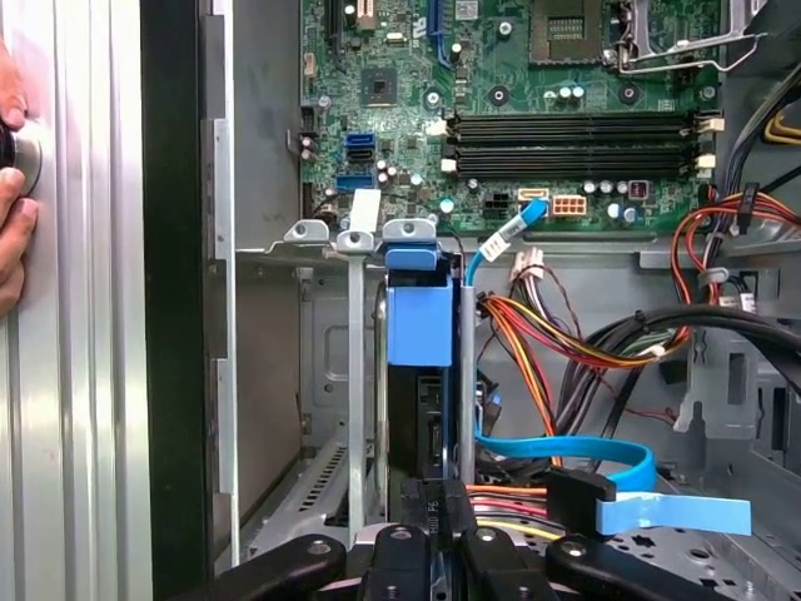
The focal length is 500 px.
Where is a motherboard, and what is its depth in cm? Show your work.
Location: (471, 109)
Opposite edges: (302, 117), (702, 117)
Size in the image = 702 - 302 = 400 px
Physical size ~ 23.1 cm
Distance = focal length * physical size / size in the image = 500 * 23.1 / 400 = 28.9 cm
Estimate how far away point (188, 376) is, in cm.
15.6
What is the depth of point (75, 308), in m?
0.35
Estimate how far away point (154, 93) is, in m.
0.15
